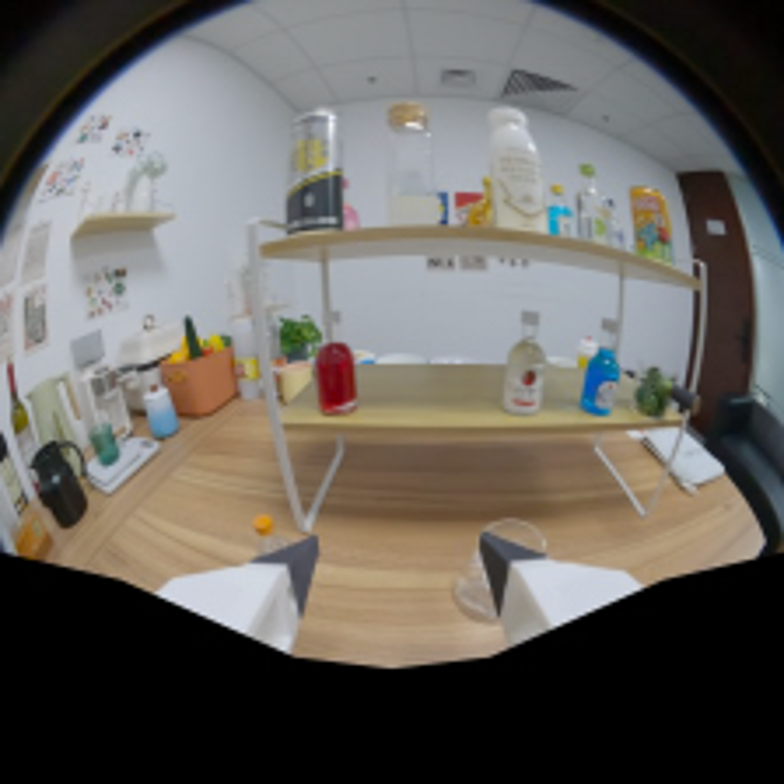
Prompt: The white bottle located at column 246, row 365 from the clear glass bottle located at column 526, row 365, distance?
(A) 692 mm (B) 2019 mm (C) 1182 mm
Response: A

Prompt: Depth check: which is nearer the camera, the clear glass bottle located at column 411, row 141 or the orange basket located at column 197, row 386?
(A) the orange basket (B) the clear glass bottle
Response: B

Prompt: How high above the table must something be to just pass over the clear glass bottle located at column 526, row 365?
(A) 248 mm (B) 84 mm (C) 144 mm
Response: A

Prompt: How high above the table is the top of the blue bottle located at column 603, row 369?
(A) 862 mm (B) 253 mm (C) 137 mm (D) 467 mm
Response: B

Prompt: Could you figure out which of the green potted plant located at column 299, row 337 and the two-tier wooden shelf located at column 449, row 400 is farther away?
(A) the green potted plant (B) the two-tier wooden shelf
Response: A

